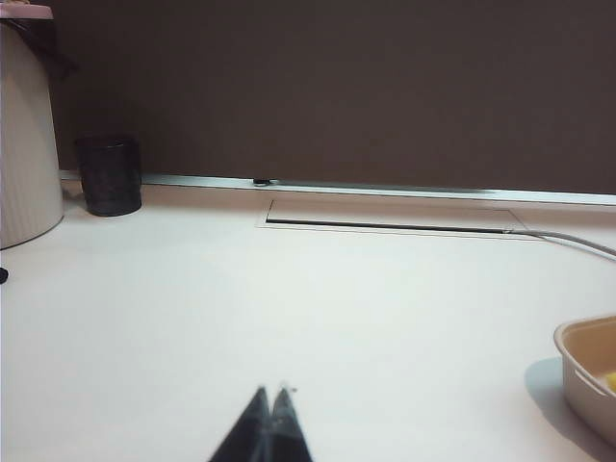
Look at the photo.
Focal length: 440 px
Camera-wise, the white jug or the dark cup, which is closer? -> white jug
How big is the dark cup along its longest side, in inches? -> 4.4
